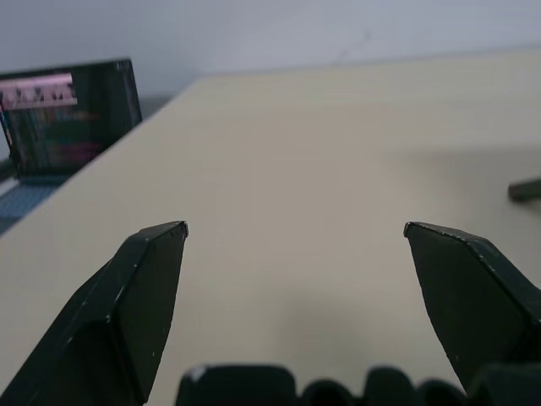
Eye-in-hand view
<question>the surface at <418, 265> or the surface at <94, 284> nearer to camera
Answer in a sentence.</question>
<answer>Comparing the surface at <418, 265> with the surface at <94, 284>, the nearer to the camera is the surface at <94, 284>.</answer>
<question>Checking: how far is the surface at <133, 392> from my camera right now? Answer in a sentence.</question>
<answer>Looking through the camera, the surface at <133, 392> is about 6.6 cm away.</answer>
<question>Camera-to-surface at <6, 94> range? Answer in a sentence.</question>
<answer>The distance between the lens and the surface at <6, 94> is 65.4 cm.</answer>
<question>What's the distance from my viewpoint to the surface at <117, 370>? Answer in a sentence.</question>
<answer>From the look of it, the surface at <117, 370> is 6.3 cm from the camera.</answer>
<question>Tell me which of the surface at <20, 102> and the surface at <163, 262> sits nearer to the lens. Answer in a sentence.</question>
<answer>Comparing the surface at <20, 102> with the surface at <163, 262>, the nearer to the camera is the surface at <163, 262>.</answer>
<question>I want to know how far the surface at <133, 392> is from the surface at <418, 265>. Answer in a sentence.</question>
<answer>The actual distance between the surface at <133, 392> and the surface at <418, 265> is close to 8.0 cm.</answer>
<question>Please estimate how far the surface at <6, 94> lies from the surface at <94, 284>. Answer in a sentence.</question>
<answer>From the surface at <6, 94> to the surface at <94, 284> it is 80.4 cm.</answer>
